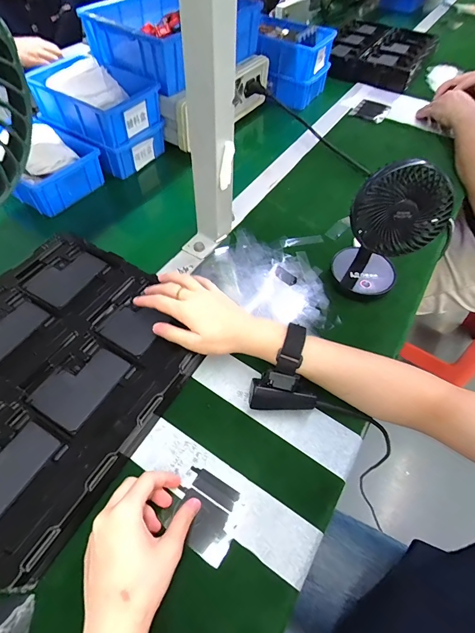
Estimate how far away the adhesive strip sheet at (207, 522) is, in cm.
33.8
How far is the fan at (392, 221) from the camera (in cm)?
43.2
